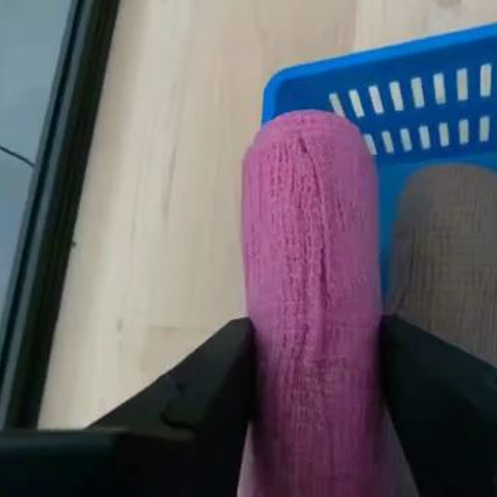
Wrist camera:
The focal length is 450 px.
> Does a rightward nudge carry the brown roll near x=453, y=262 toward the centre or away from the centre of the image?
away from the centre
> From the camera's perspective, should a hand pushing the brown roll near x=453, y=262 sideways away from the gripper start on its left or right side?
left
